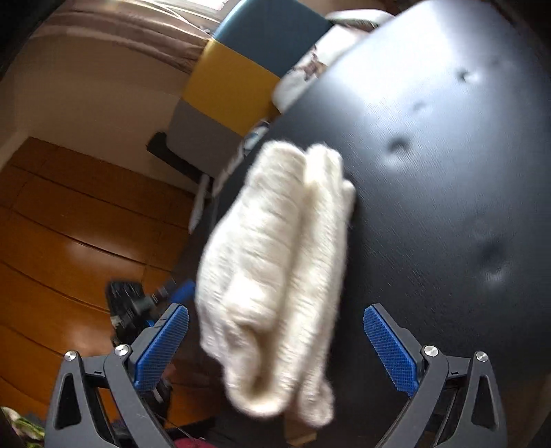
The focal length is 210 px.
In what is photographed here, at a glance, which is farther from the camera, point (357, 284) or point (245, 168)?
point (245, 168)

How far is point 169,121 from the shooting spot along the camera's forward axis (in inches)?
48.56

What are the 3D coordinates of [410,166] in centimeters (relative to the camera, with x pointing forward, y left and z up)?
(16.5, -13.3, 7.2)

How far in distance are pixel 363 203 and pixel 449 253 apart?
10.8cm

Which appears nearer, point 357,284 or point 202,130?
point 357,284

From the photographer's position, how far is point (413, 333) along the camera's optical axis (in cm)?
12.5

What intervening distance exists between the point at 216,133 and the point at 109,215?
3.356 feet

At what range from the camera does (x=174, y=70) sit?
0.904m

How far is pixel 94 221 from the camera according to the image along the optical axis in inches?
45.98

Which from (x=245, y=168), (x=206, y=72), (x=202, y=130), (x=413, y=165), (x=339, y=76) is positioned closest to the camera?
(x=413, y=165)

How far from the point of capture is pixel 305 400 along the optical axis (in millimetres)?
140

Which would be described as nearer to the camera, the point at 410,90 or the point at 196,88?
the point at 410,90

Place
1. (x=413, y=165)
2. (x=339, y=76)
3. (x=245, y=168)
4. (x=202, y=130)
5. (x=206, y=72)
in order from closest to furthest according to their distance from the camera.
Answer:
(x=413, y=165) < (x=339, y=76) < (x=245, y=168) < (x=206, y=72) < (x=202, y=130)

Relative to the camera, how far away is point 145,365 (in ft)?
0.206

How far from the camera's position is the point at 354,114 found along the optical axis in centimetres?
25.2

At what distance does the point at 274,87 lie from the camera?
0.825 m

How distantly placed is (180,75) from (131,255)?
1.245 m

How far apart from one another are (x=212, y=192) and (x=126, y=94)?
40.08 inches

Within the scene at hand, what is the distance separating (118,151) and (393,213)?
6.625ft

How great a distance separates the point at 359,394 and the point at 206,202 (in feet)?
4.070

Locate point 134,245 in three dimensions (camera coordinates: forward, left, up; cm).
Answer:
(130.9, 98.3, -2.4)

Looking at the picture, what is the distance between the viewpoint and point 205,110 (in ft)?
3.168

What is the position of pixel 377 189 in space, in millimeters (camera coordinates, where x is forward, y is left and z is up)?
(195, -108, 53)
